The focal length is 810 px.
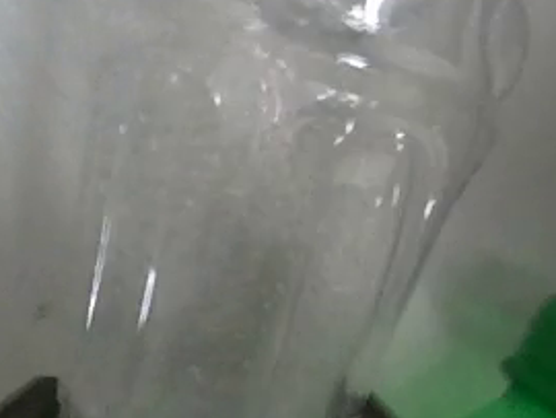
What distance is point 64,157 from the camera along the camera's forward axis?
0.518 feet

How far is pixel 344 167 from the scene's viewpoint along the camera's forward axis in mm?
163

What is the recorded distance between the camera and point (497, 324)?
19.3cm

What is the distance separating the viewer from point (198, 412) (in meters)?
0.169

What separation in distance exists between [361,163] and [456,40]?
3.1 centimetres

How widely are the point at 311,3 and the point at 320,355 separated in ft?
0.231

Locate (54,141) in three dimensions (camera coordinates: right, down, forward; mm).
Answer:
(-43, -13, 157)

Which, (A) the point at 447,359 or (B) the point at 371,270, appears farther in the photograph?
(A) the point at 447,359

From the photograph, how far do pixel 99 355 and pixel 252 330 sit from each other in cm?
3.3

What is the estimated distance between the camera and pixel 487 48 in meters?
0.172

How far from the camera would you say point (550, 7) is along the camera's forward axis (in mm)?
173

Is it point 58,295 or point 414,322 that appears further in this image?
point 414,322

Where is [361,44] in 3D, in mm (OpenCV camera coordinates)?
(16, -31, 162)

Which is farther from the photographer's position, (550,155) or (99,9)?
(550,155)

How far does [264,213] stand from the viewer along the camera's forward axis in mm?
163

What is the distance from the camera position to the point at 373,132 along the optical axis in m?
0.164

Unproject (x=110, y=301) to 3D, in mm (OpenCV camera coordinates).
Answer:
(-35, 19, 166)

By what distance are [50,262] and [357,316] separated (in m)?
0.065

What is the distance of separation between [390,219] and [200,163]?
4.0 centimetres

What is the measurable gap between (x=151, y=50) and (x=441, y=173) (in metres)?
0.065

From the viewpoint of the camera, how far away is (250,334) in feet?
0.548
